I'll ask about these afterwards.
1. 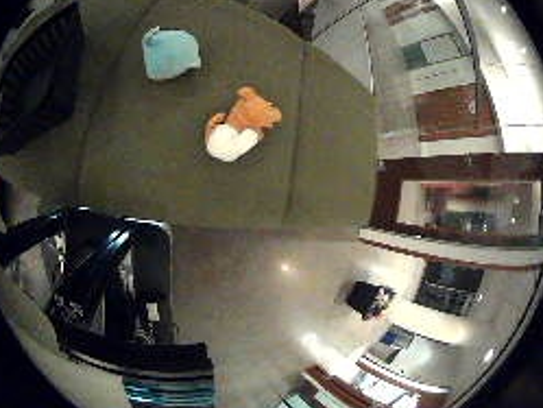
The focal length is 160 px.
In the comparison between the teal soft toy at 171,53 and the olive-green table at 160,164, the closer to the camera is the teal soft toy.
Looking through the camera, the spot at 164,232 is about 43.0cm away.
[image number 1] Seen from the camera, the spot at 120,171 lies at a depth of 26.3cm.
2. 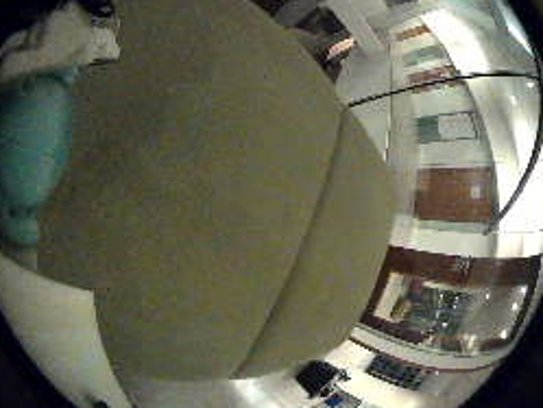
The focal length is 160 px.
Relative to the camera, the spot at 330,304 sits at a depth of 38.9cm.
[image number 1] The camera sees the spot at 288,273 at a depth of 111.8cm.
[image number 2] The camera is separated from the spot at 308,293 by 32.5cm.
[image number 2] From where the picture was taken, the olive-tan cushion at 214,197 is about 19.4cm away.
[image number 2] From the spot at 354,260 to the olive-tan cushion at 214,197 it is 42.3cm.
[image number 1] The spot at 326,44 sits 238.2cm from the camera.
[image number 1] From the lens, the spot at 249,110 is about 29.0cm away.
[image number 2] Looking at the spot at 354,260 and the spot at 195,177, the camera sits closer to the spot at 195,177.
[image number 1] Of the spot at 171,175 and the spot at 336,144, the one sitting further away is the spot at 336,144.
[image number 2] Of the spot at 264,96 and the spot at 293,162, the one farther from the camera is the spot at 293,162.
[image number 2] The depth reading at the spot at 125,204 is 13.5cm.
